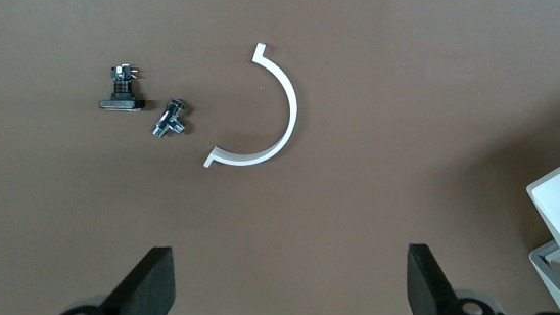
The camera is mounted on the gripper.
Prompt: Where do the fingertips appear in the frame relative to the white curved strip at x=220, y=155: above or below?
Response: Below

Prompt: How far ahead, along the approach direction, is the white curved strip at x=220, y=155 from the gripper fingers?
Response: 411 millimeters

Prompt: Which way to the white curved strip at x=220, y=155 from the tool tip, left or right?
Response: Left

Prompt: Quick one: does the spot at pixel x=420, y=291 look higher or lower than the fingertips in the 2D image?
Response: Lower

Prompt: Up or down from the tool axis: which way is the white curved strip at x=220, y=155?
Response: Down

